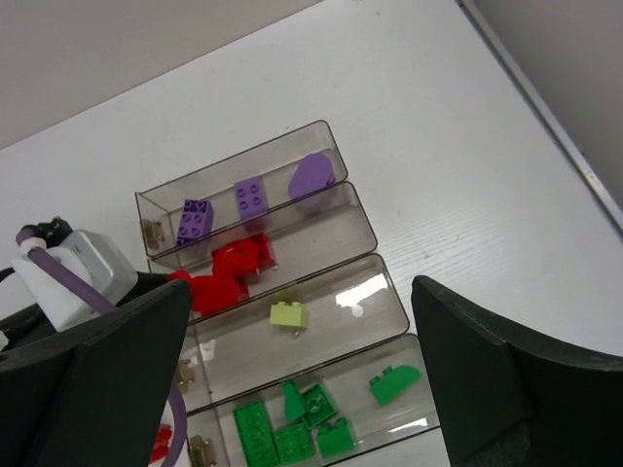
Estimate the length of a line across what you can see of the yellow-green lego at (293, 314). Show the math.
True size ≈ 3.7 cm
Edges: (271, 314), (308, 314)
Size in pixels = 308 - 271 = 37 px
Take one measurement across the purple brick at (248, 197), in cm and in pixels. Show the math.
True size ≈ 3.3 cm
Edges: (236, 200), (264, 195)
Size in pixels = √((264 - 236)² + (200 - 195)²) = 28 px
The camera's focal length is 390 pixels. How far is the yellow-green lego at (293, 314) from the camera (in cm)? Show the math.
Depth = focal length · true size / size in pixels = 390 · 3.7 / 37 = 39.0 cm
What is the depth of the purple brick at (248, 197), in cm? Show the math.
Depth = focal length · true size / size in pixels = 390 · 3.3 / 28 = 46.0 cm
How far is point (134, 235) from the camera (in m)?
0.482
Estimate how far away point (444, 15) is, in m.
0.489
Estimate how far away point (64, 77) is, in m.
0.498
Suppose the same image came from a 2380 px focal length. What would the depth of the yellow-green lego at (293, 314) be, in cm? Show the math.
Depth = focal length · true size / size in pixels = 2380 · 3.7 / 37 = 238.0 cm
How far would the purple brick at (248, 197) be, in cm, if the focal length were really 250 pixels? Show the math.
Depth = focal length · true size / size in pixels = 250 · 3.3 / 28 = 29.5 cm
